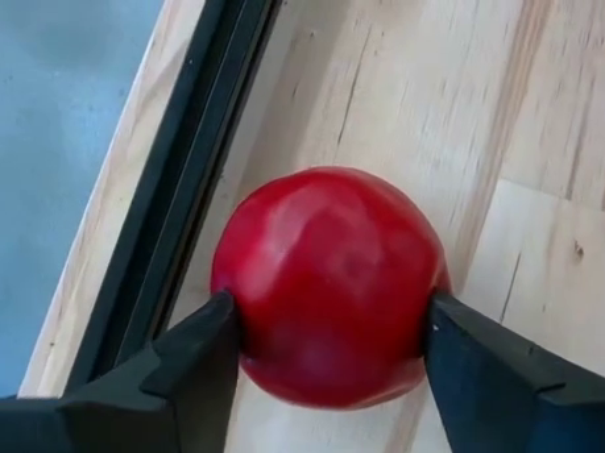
The red tomato at pixel column 330, row 258 — how wide is it in reality in inches? A rough figure will do. ~2 inches
